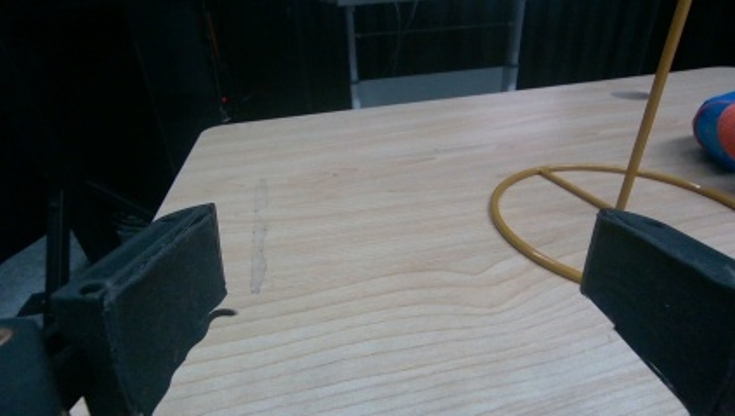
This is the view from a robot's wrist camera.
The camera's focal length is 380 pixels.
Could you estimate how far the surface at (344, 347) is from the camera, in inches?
approximately 6.7in

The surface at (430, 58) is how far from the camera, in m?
approximately 1.843m

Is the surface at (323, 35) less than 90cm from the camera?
no

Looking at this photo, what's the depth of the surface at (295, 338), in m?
approximately 0.175m

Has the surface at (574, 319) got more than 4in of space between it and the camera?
yes

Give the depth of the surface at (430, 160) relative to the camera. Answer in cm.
approximately 34.7cm

